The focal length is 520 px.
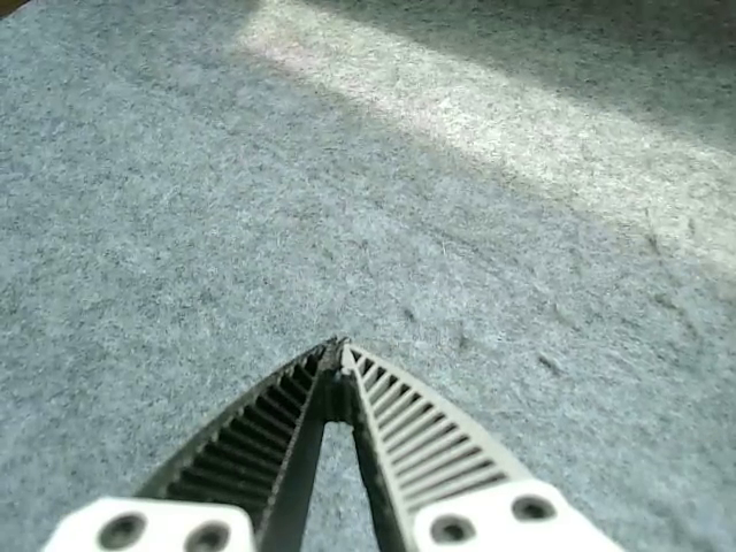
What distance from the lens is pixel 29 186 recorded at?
26.2 cm

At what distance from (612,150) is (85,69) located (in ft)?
0.998

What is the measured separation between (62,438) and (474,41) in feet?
0.962

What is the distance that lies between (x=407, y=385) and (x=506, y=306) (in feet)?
0.368

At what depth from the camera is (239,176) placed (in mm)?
260

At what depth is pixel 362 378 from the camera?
0.117 metres

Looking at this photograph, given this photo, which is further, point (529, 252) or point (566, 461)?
point (529, 252)

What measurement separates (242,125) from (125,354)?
0.451 ft

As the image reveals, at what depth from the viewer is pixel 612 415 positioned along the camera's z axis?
184 mm

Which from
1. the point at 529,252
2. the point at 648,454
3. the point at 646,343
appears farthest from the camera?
the point at 529,252

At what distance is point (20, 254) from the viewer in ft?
0.782

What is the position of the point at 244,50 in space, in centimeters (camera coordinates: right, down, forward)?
(-7.5, -13.9, 32.0)

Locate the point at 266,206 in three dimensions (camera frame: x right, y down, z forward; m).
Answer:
(-0.048, -0.033, 0.248)

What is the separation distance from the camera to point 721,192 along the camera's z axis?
0.239m

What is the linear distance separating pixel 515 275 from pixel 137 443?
0.526ft

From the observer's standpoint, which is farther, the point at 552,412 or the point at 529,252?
the point at 529,252

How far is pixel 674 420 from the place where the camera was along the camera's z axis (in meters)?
0.182

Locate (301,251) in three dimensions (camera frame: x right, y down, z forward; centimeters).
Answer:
(-2.9, -1.1, 23.2)

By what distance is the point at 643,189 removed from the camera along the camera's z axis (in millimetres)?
243

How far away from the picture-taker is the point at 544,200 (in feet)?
0.792

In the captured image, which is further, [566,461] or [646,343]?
[646,343]

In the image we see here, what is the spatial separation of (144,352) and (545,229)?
17.8 centimetres

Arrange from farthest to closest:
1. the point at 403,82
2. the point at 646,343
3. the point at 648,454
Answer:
the point at 403,82
the point at 646,343
the point at 648,454
